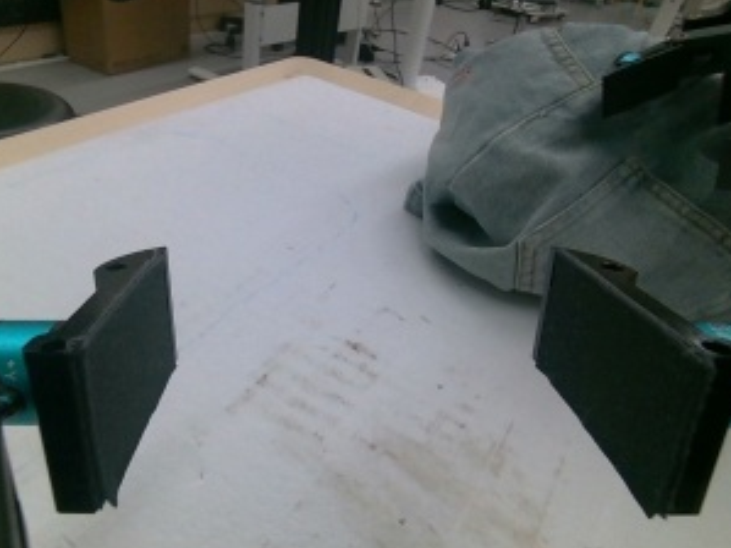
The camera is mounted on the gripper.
Please tell me whether the spot at (81, 37) or the denim at (570, 167) is farther from the camera.
=> Farther: the spot at (81, 37)
Please tell me whether the spot at (338, 214) or the spot at (629, 453) is farther from the camera.
=> Farther: the spot at (338, 214)
Please tell me whether the spot at (64, 42) or the spot at (536, 50) is farther from the camera.
=> Farther: the spot at (64, 42)
Please tell me whether the spot at (64, 47) or the spot at (658, 539) is farther from the camera.
=> Farther: the spot at (64, 47)
